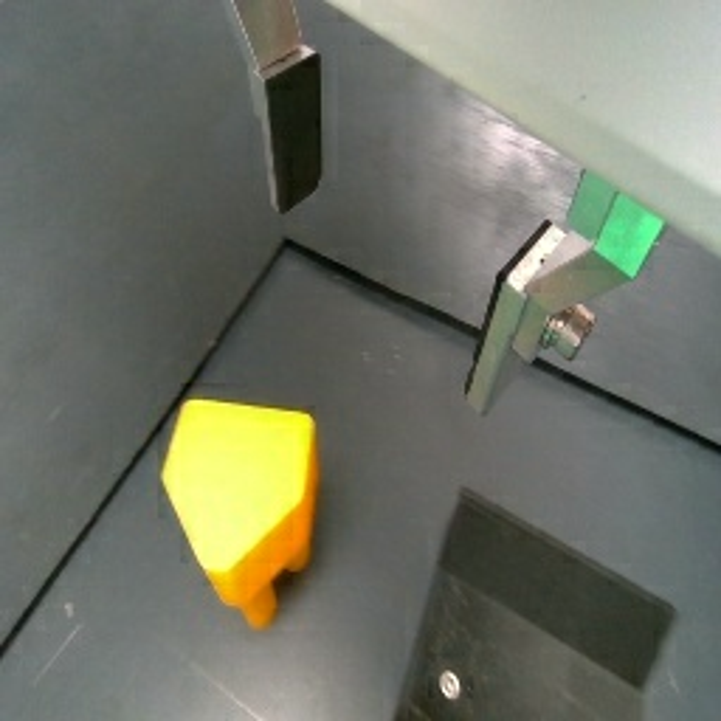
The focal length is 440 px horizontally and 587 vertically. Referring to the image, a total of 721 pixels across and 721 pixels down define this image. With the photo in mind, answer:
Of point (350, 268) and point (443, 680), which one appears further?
point (350, 268)

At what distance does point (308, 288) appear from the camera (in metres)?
0.39

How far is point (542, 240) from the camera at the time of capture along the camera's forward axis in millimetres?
107

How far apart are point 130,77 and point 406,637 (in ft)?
1.12

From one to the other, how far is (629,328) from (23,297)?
0.41m

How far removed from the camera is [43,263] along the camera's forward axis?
273 millimetres

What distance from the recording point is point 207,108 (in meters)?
0.36

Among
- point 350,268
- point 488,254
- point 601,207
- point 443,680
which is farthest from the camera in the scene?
point 350,268

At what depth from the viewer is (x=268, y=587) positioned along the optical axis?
247mm

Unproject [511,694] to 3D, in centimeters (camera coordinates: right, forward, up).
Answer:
(8.7, 23.8, -13.5)

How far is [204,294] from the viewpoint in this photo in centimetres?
34.6

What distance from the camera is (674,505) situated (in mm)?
297

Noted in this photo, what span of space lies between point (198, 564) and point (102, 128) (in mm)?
231

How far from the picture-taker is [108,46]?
0.31m

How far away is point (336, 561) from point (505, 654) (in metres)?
0.10

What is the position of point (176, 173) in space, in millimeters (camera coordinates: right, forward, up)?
(-135, 336, 110)

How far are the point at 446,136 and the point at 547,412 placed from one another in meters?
0.18

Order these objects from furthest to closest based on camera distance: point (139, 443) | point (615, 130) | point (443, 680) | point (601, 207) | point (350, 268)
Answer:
point (350, 268) → point (139, 443) → point (443, 680) → point (601, 207) → point (615, 130)

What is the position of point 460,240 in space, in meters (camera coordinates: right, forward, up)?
(0.087, 0.354, 0.074)

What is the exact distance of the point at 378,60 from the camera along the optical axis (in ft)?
1.18

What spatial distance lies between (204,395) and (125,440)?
2.32 inches

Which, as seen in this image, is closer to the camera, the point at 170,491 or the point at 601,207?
the point at 601,207

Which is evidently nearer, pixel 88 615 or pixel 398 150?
pixel 88 615
